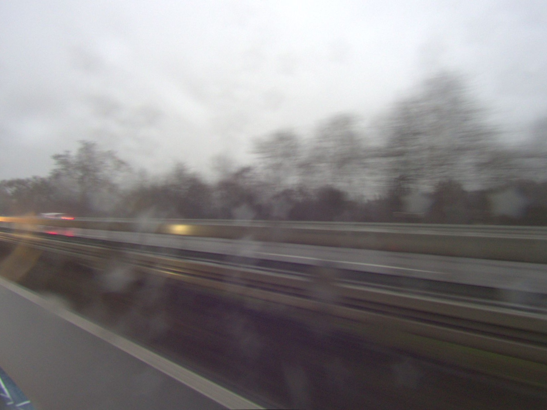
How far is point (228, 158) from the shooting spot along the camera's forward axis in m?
40.9

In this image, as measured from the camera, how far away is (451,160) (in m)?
19.5

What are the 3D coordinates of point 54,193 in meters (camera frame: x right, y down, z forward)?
(-36.82, -1.93, 56.68)

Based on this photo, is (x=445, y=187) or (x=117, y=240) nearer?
(x=117, y=240)

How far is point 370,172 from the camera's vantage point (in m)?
21.7

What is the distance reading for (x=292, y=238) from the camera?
12.7 ft

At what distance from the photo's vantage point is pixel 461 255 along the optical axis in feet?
9.02

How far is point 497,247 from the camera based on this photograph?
2634 millimetres

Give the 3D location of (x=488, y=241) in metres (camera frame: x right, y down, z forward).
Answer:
(1.66, 0.27, 2.68)

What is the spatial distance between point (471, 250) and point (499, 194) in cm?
1822

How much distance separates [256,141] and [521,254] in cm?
2431

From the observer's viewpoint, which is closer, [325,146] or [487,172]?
[487,172]

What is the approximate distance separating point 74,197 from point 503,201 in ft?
178

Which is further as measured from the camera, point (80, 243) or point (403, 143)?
point (403, 143)

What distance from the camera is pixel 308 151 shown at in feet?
85.4

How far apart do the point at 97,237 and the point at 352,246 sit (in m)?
7.05

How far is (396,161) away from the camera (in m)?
22.3

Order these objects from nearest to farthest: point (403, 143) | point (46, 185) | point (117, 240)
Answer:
point (117, 240)
point (403, 143)
point (46, 185)

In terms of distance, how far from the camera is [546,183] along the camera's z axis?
15.9m

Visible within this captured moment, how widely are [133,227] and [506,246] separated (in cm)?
3393

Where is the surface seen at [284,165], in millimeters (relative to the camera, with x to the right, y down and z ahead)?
(883, -2983, 26282)

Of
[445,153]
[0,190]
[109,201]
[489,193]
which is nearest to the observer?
[489,193]

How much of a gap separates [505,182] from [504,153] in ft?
4.62
